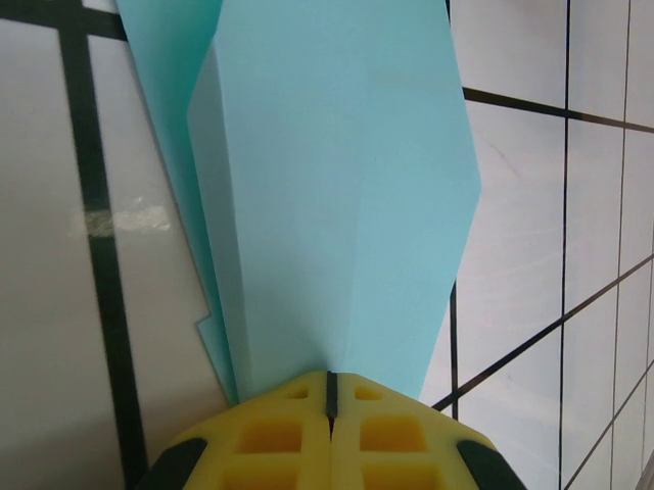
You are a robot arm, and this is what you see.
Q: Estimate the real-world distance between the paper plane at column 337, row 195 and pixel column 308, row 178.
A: It comes to 0.9 centimetres.
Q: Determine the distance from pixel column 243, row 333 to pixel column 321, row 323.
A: It comes to 1.8 centimetres.
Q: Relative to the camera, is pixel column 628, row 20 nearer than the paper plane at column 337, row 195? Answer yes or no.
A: no
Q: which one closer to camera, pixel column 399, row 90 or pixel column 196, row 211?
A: It looks like pixel column 196, row 211 is nearer.
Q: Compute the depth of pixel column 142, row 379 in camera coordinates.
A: About 6.9 centimetres from the camera.
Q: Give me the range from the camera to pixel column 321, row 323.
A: Maybe 8.7 centimetres.
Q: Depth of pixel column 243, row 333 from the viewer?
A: The depth is 7.7 centimetres.
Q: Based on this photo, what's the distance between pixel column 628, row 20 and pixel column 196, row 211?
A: Somewhere around 29.6 centimetres.
